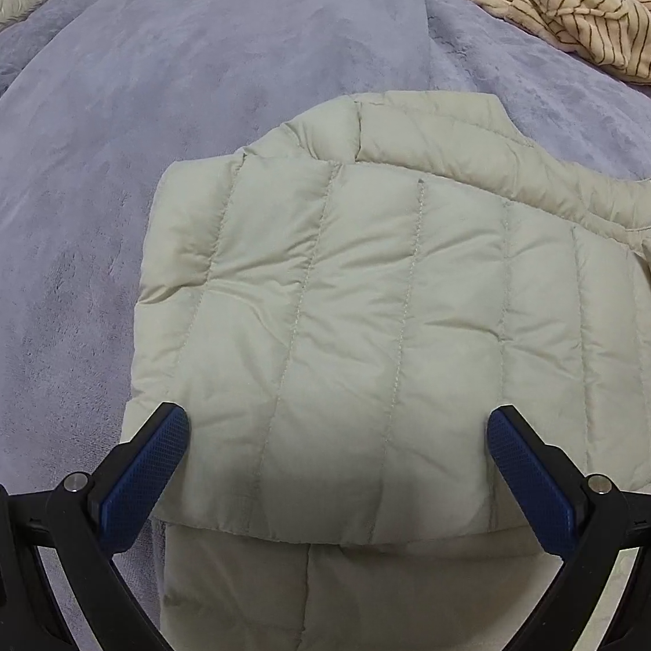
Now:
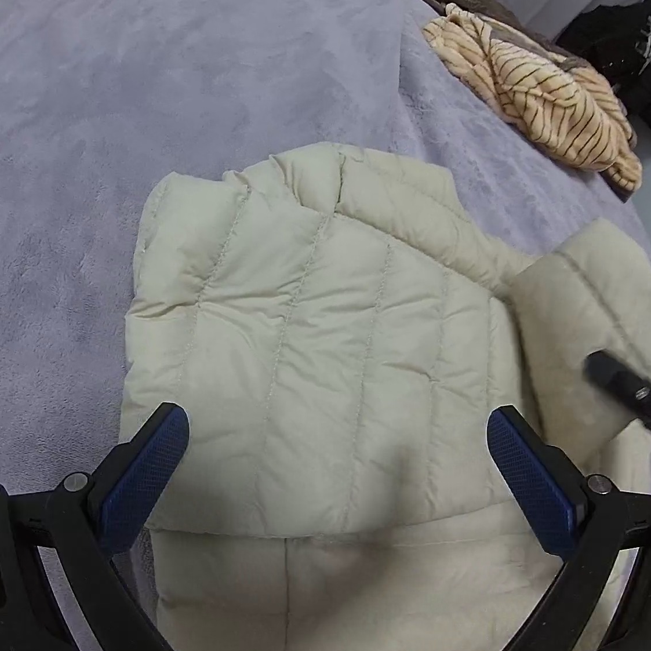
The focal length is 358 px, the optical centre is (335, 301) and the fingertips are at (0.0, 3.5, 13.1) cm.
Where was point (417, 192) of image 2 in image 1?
[455, 122]
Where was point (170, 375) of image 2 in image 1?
[169, 358]
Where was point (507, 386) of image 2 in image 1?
[613, 338]
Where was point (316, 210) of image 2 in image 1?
[328, 160]
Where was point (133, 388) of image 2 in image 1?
[134, 375]
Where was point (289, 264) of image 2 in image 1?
[295, 221]
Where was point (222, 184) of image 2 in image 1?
[220, 158]
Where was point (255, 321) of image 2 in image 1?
[266, 291]
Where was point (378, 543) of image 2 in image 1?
[419, 555]
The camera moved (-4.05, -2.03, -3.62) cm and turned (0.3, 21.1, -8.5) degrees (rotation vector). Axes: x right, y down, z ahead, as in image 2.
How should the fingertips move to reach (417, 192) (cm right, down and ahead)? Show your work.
Same point in image 1: (455, 122)
Lens distortion: too large to triangulate
Depth by eye ~ 22.5 cm
Right of the camera ~ 5.4 cm
Down from the camera ~ -7.2 cm
Offset = (right, down, depth) - fingertips = (5.4, -7.2, 22.5) - (0.0, 3.5, 13.1) = (5.4, -10.7, 9.4) cm
Between the fingers? no
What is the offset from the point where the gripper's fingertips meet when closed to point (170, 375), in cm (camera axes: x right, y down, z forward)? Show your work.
Same point in image 1: (169, 358)
Lens distortion: large, but it mostly cancels out here
Without the rotation = (169, 358) rotated by (-0.3, -21.1, 8.5) degrees = (-45, 333)
Parallax in x = -45 - 170 = -215 px
Pixels from centre = -45 - 335 = -380 px
Depth = (focal length * move right - pixels from centre * move ahead) / parallax = (358 * (-4.05) - (-380) * (-3.62)) / (-215) = (-1449.9 - 1375.6) / (-215) = -2825.5 / (-215) = 13.1 cm
Right of the camera ~ -6.6 cm
Down from the camera ~ 3.0 cm
Offset = (right, down, depth) - fingertips = (-6.6, 3.0, 13.1) - (0.0, 3.5, 13.1) = (-6.6, -0.5, 0.0) cm
Between the fingers? no
